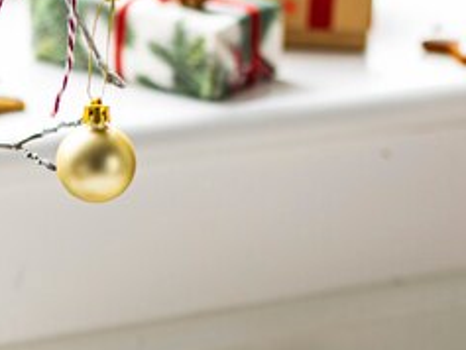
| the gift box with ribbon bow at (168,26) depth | 1.59 m |
